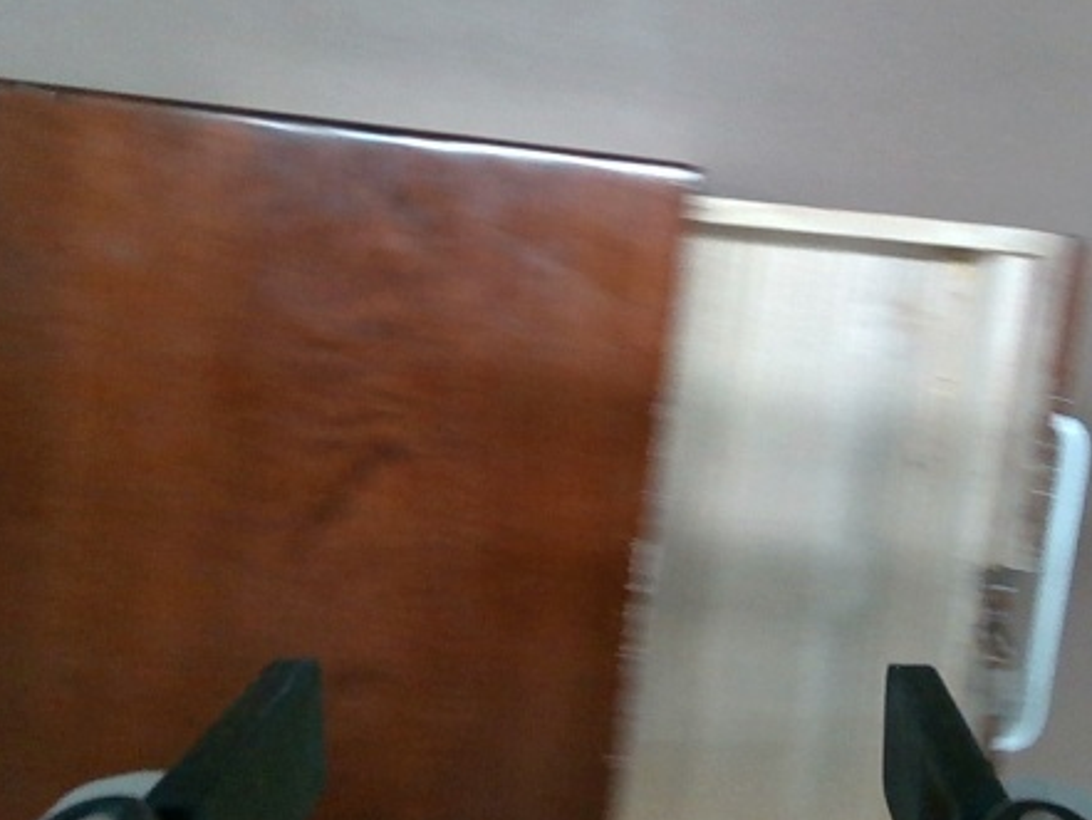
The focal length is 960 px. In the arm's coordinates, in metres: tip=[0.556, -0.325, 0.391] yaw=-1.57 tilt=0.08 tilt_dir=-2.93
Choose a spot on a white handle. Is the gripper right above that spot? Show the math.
White handle: at (1073, 447)
Where the gripper would land: (629, 407)
Error right in the image ≈ 0.185 m
Error up in the image ≈ -0.034 m
Image right, in the arm's axes = (cos(yaw), sin(yaw)) = (cos(-1.57), sin(-1.57)) = (0.001, -1.000)
Image up, in the arm's axes = (-sin(yaw), cos(yaw)) = (1.000, 0.001)
Move = error right × image right + error up × image up = 0.185 × (0.001, -1.000) + (-0.034) × (1.000, 0.001) = (-0.034, -0.185) m
Target = tip + move = (0.556, -0.325) + (-0.034, -0.185) = (0.522, -0.510) m
Distance to move = √((-0.034)² + (-0.185)²) = 0.188 m
Lined up (within 0.02 m)? 0.188 ≥ 0.02, so no
